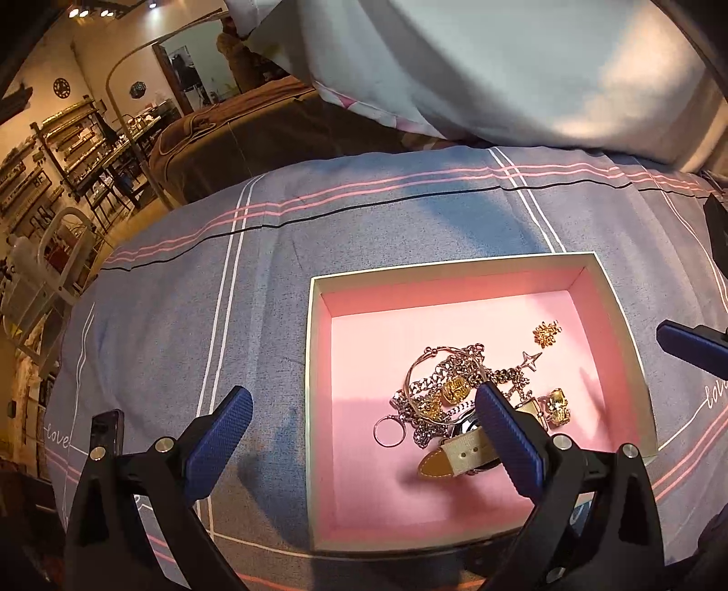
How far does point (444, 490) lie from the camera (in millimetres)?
135

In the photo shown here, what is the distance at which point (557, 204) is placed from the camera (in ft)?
0.75

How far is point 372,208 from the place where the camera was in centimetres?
25.8

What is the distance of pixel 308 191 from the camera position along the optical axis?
0.953 feet

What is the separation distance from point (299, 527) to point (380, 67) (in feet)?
1.65

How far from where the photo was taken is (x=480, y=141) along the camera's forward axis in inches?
14.04

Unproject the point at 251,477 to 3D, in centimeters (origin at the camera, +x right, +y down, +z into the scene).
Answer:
(-7.7, 11.7, 15.3)

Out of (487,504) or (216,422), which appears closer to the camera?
(216,422)

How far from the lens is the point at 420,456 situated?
149mm

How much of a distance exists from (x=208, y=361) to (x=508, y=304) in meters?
0.25

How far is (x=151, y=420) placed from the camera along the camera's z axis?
0.611 ft

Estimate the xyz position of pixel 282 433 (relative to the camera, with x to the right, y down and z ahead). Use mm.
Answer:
(-55, 86, 169)

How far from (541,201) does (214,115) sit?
1.14m

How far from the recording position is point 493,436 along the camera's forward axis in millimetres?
88

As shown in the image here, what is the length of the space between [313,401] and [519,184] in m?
0.29

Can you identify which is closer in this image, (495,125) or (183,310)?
(183,310)

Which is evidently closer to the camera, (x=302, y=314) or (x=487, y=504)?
(x=487, y=504)
